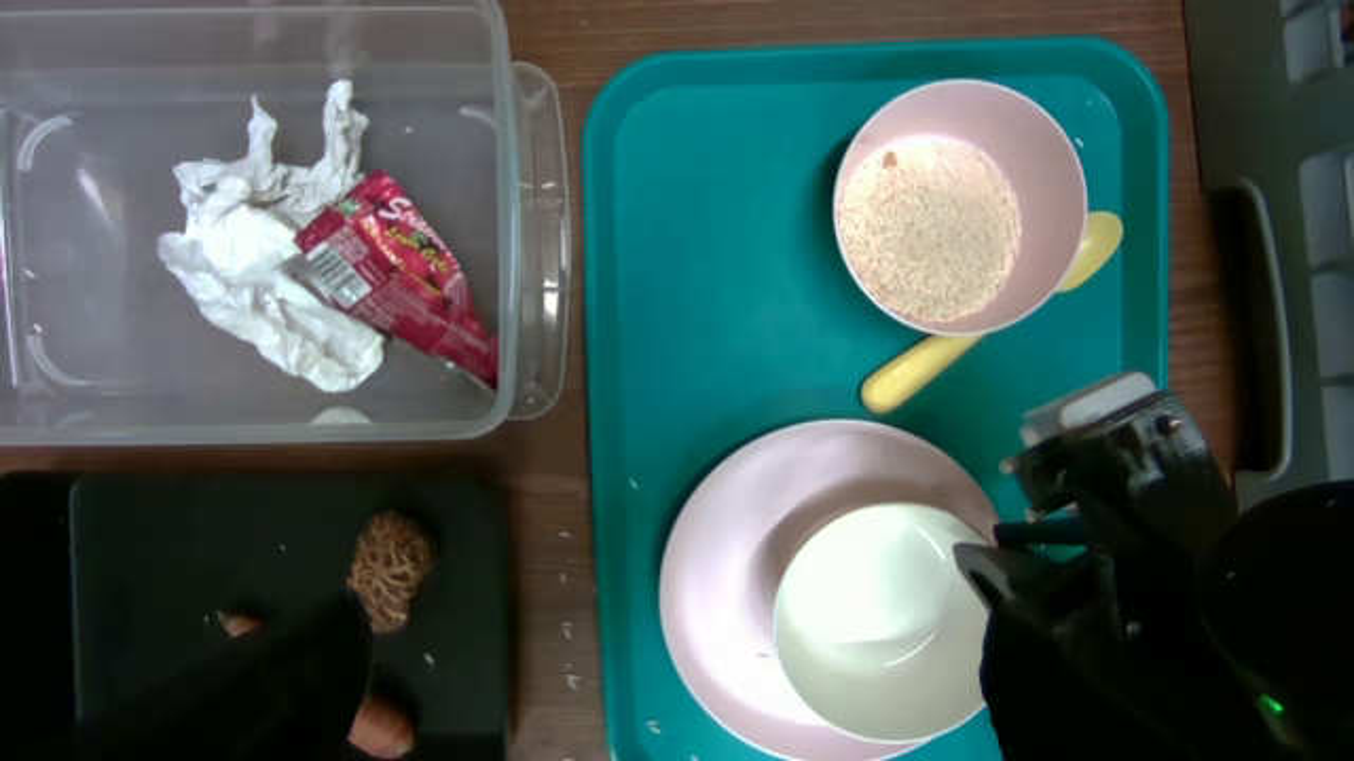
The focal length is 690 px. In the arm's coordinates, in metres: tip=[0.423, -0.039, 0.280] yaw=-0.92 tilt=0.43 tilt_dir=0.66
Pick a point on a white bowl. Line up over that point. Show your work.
White bowl: at (881, 614)
Going straight down, the gripper lands at: (677, 429)
Error right in the image ≈ 0.113 m
Error up in the image ≈ -0.101 m
Image right, in the arm's axes = (cos(yaw), sin(yaw)) = (cos(-0.92), sin(-0.92)) = (0.606, -0.796)
Image up, in the arm's axes = (-sin(yaw), cos(yaw)) = (0.796, 0.606)
Move = error right × image right + error up × image up = 0.113 × (0.606, -0.796) + (-0.101) × (0.796, 0.606) = (-0.012, -0.151) m
Goal = tip + move = (0.423, -0.039) + (-0.012, -0.151) = (0.411, -0.190) m
Distance to move = √((-0.012)² + (-0.151)²) = 0.151 m
Lined up before the move (within 0.02 m)? 0.151 ≥ 0.02, so no
